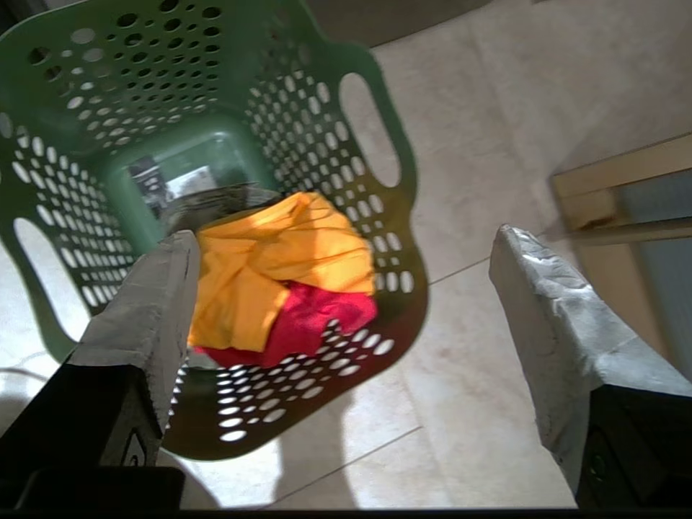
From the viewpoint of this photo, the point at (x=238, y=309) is 45.9 centimetres away.
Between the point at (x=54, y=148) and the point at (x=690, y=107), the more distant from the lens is the point at (x=690, y=107).
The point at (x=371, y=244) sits 49.3 centimetres from the camera.
